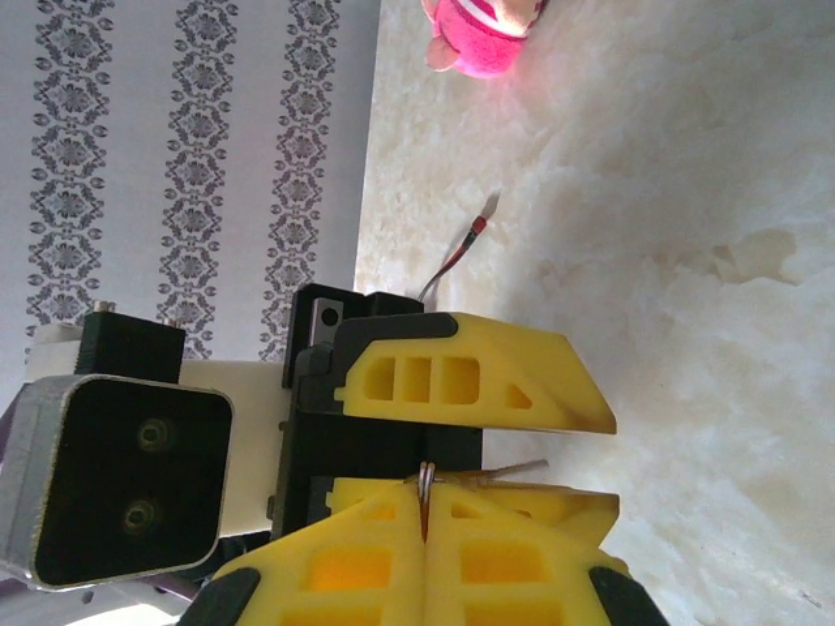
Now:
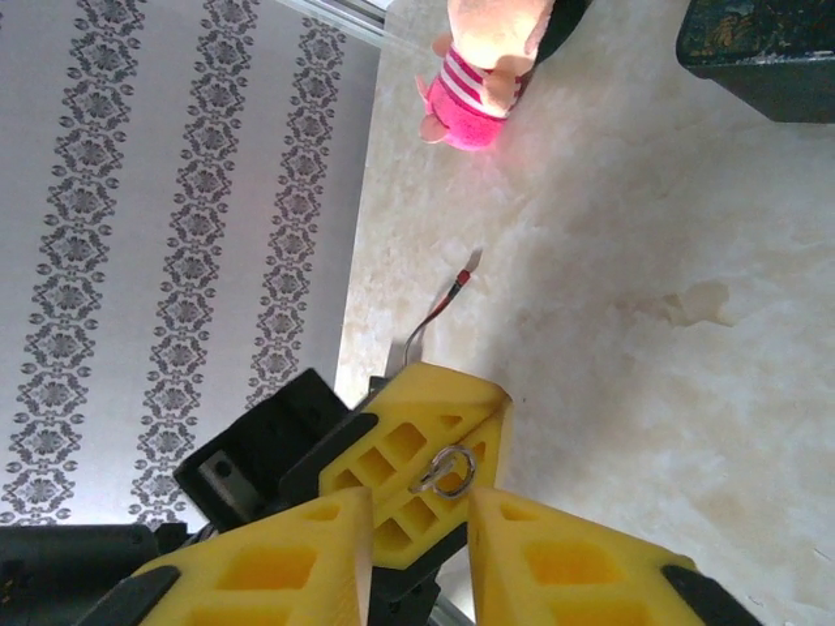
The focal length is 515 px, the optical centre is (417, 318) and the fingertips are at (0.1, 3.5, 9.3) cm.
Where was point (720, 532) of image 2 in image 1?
[772, 521]
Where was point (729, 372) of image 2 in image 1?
[792, 339]
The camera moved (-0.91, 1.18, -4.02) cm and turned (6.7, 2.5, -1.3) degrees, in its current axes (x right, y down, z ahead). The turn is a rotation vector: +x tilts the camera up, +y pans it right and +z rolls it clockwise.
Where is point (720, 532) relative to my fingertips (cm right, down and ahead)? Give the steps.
Match in image 1: (772, 521)
Lens distortion: small
Corrected for the turn = (772, 521) rotated by (-6.7, -2.5, 1.3) degrees = (753, 595)
Shift in y = 595 − 532 = 63 px
Pixels from centre = 595 − 318 = 277 px
Depth = (focal length × move down − pixels from centre × move ahead) ÷ shift = (515 × 1.18 − 277 × (-4.02)) ÷ 63 = (607.7 − (-1113.54)) ÷ 63 = 1721.24 ÷ 63 = 27.3 cm
Right of the camera ≈ 16.3 cm
Down from the camera ≈ 11.5 cm
From the fingertips = (right, down, depth) − fingertips = (16.3, 11.5, 27.3) − (0.1, 3.5, 9.3) = (16.2, 8.0, 18.0) cm
Would closing now pinch that exact spot? no
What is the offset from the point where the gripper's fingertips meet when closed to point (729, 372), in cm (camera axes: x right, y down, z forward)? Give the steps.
Match in image 1: (792, 339)
Lens distortion: small
Corrected for the turn = (792, 339) rotated by (-6.7, -2.5, 1.3) degrees = (762, 406)
Shift in y = 406 − 372 = 34 px
Pixels from centre = 406 − 318 = 88 px
Depth = (focal length × move down − pixels from centre × move ahead) ÷ shift = (515 × 1.18 − 88 × (-4.02)) ÷ 34 = (607.7 − (-353.76)) ÷ 34 = 961.46 ÷ 34 = 28.3 cm
Right of the camera ≈ 17.4 cm
Down from the camera ≈ 3.0 cm
From the fingertips = (right, down, depth) − fingertips = (17.4, 3.0, 28.3) − (0.1, 3.5, 9.3) = (17.3, -0.5, 19.0) cm
Would closing now pinch that exact spot? no
